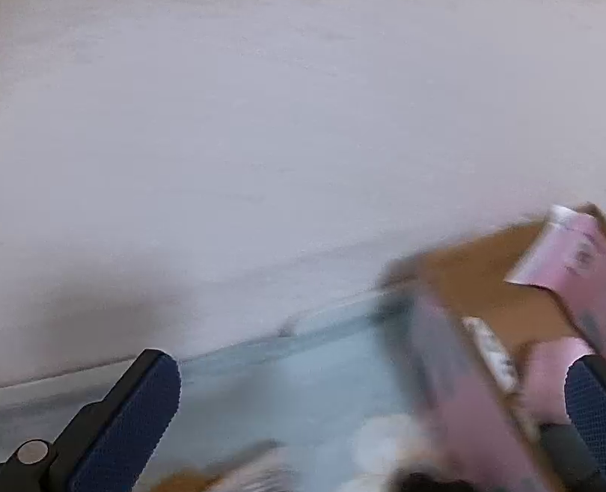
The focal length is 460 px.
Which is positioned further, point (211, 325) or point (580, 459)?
point (211, 325)

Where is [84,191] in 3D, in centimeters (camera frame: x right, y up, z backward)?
(-12.1, 2.9, -23.3)

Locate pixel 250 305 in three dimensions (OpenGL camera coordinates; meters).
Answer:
(-0.042, -0.046, -0.359)

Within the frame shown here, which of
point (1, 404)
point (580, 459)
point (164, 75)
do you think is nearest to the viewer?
point (164, 75)

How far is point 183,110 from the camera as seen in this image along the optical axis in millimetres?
217

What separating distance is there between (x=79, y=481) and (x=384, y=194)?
0.894 feet

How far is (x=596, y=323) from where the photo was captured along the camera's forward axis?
35.3 cm

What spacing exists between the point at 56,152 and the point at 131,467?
0.576 feet

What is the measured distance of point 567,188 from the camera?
37.3 cm

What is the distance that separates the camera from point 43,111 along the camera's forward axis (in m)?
0.188

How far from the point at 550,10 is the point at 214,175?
0.222 m

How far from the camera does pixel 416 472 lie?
297mm

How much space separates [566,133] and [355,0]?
221 mm

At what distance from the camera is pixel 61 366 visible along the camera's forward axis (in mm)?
346

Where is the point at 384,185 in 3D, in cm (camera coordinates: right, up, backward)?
(5.4, 4.1, -30.3)

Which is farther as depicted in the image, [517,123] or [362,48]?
[517,123]

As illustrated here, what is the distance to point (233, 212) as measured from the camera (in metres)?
0.282

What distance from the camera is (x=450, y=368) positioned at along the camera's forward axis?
311 millimetres

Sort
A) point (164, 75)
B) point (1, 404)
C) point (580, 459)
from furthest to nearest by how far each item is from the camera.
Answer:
point (1, 404)
point (580, 459)
point (164, 75)

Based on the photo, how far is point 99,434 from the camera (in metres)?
0.079

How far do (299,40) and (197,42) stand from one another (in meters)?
0.049

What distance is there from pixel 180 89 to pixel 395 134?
0.431 feet
